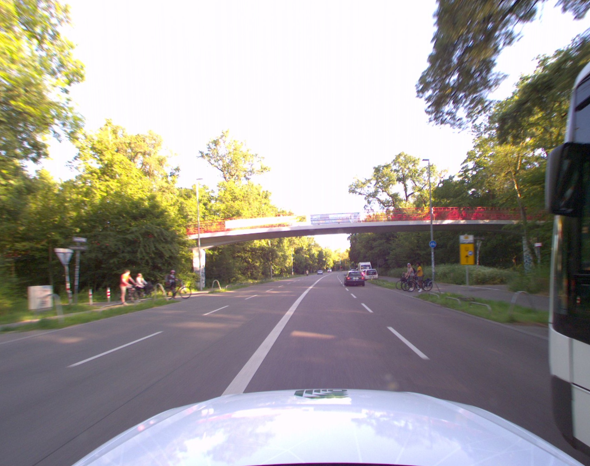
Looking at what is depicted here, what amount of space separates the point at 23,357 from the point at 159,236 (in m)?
20.8

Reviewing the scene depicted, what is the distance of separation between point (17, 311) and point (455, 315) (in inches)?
680

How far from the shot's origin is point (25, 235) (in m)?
26.4

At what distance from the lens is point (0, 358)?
20.1 feet

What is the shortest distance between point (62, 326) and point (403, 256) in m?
41.2

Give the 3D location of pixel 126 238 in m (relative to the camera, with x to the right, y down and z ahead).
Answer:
(-12.07, 0.54, 24.48)

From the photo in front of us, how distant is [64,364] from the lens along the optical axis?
5.60 meters

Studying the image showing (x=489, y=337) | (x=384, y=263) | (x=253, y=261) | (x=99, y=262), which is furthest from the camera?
(x=384, y=263)

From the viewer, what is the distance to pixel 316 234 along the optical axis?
109 feet

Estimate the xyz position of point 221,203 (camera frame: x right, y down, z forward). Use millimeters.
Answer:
(-9398, -3724, 44260)

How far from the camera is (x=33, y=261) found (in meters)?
28.4

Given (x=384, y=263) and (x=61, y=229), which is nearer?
(x=61, y=229)

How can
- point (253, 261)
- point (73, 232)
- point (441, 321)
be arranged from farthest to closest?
point (253, 261), point (73, 232), point (441, 321)

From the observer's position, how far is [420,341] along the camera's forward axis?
21.0 feet

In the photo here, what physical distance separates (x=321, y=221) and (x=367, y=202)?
119 ft

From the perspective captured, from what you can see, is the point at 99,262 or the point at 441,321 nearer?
the point at 441,321

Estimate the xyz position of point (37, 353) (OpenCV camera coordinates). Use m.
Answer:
(-5.09, 2.39, 6.61)

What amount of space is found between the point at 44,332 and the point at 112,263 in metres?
17.0

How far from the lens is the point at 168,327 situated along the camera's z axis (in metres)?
8.88

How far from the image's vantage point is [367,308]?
1218 centimetres

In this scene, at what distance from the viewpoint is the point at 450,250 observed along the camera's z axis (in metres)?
51.5

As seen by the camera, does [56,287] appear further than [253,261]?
No

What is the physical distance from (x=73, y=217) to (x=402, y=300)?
26699 mm
